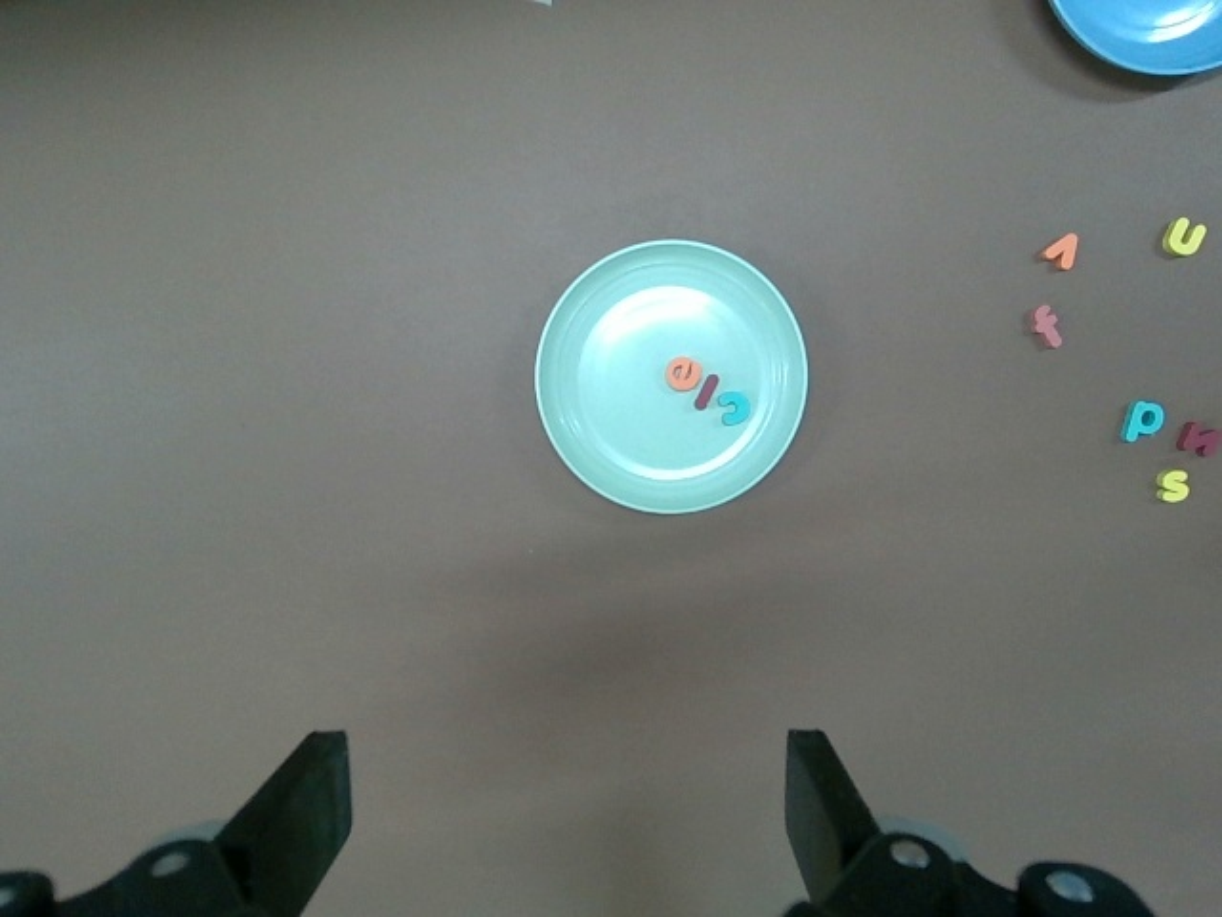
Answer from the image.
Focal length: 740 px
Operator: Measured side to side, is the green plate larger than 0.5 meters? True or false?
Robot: false
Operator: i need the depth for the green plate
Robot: about 0.547 meters
